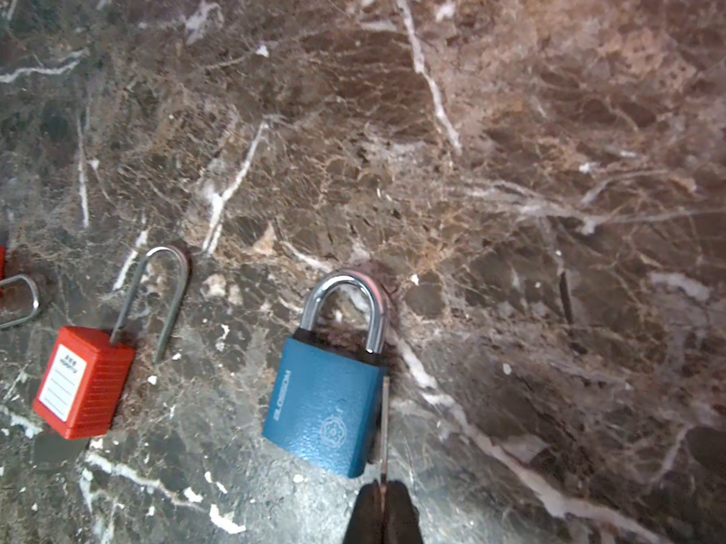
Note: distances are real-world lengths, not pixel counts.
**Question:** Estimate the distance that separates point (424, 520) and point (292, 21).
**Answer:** Just about 9.0 inches.

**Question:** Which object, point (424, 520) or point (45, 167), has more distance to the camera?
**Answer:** The more distant is point (45, 167).

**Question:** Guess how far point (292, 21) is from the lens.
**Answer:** Its depth is about 8.1 inches.

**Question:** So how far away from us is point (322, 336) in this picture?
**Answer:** 6.4 inches or so.

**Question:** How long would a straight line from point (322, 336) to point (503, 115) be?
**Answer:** 4.4 inches or so.

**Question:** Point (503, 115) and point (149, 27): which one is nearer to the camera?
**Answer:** Point (503, 115), I think.

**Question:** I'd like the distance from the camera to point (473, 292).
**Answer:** I'd say 5.4 inches.

